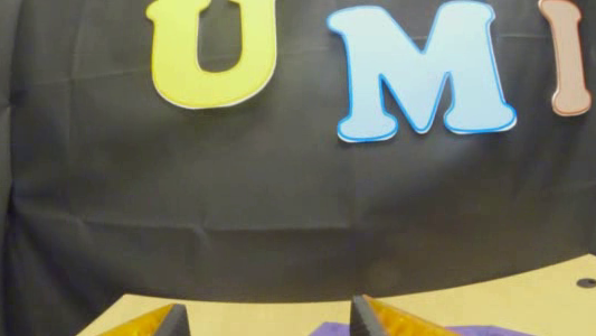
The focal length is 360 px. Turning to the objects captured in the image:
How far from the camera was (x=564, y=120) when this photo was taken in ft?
2.270

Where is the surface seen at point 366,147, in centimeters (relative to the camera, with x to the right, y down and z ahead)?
(14.3, -4.8, 73.6)

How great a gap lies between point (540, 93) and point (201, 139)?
0.808m

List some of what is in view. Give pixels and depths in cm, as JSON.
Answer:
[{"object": "black cloth wall", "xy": [277, 202], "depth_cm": 76.5}]

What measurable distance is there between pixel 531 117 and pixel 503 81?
0.117 metres

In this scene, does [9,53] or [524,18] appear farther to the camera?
[9,53]

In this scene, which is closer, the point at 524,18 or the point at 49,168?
the point at 524,18

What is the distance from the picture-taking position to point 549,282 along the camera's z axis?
2.088ft

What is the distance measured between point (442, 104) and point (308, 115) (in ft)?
0.957

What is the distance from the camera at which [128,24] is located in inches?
31.55

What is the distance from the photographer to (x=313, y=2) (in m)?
0.748

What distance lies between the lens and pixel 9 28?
32.49 inches

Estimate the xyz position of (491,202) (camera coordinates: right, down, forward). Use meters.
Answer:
(0.435, 0.093, 0.719)

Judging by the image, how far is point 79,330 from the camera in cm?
87.7

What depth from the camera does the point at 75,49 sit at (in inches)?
32.15

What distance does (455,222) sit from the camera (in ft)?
2.386

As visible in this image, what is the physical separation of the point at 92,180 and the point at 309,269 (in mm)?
597
